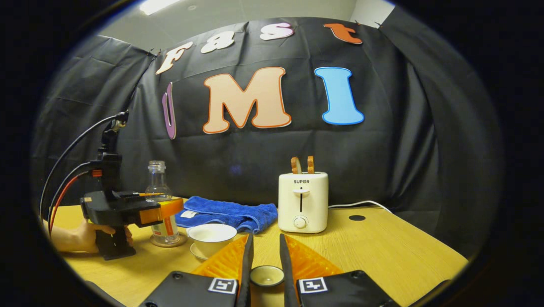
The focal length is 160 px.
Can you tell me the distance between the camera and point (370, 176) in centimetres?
51.0

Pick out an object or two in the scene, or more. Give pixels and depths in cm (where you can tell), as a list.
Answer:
- blue towel (228, 214): 41.5 cm
- white teacup (212, 234): 24.1 cm
- white toaster (301, 202): 34.8 cm
- teacup lid (266, 275): 8.3 cm
- coaster (166, 243): 23.3 cm
- water bottle (157, 182)

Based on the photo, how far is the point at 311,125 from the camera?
575 mm

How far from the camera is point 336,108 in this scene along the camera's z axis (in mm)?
548

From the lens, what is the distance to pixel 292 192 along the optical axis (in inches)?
14.20

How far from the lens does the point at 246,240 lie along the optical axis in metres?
0.119

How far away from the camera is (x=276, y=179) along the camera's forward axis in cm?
60.6

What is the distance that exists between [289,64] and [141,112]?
1.026 m

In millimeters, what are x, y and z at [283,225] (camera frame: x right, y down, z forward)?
(30, 208, 369)

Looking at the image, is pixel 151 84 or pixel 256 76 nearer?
pixel 256 76

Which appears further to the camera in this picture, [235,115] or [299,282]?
[235,115]

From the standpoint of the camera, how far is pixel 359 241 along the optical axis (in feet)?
0.877

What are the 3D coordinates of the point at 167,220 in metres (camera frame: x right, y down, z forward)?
(-0.217, 0.151, 0.246)

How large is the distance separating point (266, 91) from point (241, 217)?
21.17 inches

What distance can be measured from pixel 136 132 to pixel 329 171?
119.7 centimetres

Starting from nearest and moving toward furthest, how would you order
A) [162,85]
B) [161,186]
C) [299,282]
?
[299,282] → [161,186] → [162,85]

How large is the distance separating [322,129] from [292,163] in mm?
215

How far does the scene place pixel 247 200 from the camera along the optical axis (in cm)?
64.2
